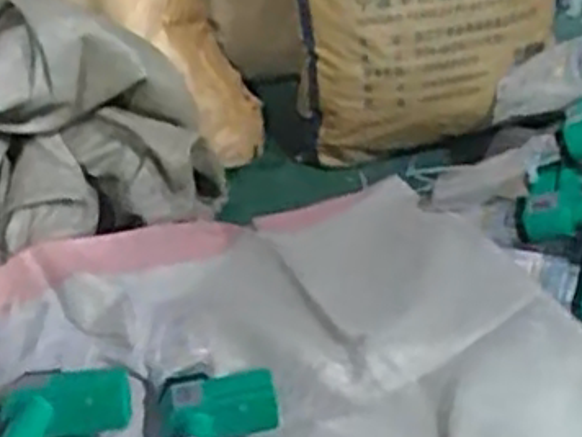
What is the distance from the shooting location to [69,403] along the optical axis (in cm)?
94.0

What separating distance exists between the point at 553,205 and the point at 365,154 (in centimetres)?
36.7

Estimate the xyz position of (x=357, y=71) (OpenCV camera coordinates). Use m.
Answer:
(0.095, -0.210, 1.369)

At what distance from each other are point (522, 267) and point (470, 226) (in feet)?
0.328

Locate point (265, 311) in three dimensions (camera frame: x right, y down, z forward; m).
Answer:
(-0.030, 0.111, 1.152)

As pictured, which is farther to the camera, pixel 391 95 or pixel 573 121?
pixel 391 95

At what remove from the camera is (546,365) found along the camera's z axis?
101.1 centimetres

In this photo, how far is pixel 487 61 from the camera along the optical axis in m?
1.323

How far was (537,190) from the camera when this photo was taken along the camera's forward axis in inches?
45.34

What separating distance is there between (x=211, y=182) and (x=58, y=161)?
228 millimetres

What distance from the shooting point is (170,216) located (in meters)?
1.262

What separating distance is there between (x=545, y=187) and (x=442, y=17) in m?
0.305

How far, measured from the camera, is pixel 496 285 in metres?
1.098

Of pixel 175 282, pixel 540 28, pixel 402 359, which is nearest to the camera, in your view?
pixel 402 359

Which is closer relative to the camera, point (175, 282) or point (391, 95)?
point (175, 282)

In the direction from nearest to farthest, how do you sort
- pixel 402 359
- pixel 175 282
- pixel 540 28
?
1. pixel 402 359
2. pixel 175 282
3. pixel 540 28

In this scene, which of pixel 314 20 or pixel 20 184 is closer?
pixel 20 184

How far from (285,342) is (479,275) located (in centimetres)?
24.1

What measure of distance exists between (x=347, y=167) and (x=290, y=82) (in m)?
0.247

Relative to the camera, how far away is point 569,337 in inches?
40.83

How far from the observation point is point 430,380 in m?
1.043

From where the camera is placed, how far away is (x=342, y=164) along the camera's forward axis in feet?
4.674

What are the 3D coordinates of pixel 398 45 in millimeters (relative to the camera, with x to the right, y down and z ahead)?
(147, -238, 1314)
